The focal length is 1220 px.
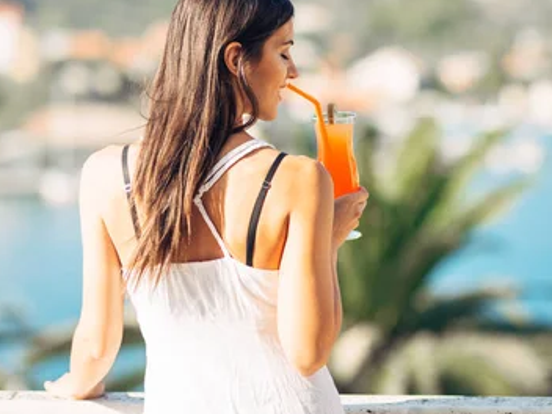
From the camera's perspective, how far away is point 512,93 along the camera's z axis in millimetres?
20616

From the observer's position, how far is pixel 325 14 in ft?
69.8

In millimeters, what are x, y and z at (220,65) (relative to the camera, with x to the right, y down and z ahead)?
(-61, -156, 1341)

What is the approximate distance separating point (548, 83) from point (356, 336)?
13.9m

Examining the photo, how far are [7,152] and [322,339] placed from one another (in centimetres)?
2069

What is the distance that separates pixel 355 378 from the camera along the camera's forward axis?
7.41m

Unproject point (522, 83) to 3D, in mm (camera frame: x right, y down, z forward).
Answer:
(4220, -2104, 20607)

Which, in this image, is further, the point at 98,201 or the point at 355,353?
the point at 355,353

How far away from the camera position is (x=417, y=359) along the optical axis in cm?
747

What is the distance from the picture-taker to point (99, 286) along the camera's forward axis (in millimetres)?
1456

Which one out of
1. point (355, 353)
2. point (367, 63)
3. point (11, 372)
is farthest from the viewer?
point (367, 63)

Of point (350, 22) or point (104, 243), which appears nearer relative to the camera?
point (104, 243)

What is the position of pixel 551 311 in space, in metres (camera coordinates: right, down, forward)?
(4.74, 1.80, 20.80)

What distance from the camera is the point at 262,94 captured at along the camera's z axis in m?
1.38

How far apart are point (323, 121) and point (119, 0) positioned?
2101 centimetres

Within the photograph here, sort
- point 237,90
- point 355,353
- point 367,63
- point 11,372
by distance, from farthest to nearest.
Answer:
point 367,63 > point 11,372 > point 355,353 > point 237,90

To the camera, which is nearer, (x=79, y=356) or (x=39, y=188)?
(x=79, y=356)

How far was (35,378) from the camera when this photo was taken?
42.7 feet

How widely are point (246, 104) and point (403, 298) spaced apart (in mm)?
6556

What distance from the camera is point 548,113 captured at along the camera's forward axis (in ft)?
66.7

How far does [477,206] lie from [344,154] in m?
6.64

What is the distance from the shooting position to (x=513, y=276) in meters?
20.3

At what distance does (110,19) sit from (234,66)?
68.5 ft
